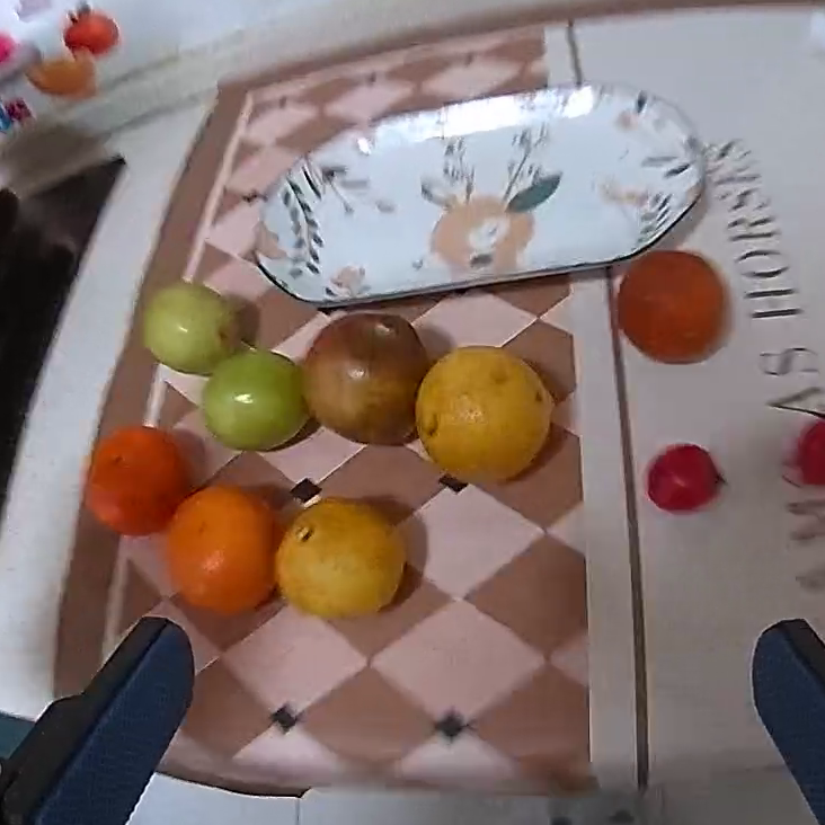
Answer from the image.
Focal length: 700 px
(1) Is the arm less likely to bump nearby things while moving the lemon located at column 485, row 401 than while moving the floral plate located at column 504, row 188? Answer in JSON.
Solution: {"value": "yes"}
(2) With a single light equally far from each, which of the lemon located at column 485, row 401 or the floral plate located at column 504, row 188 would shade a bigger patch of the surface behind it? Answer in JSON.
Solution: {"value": "the floral plate"}
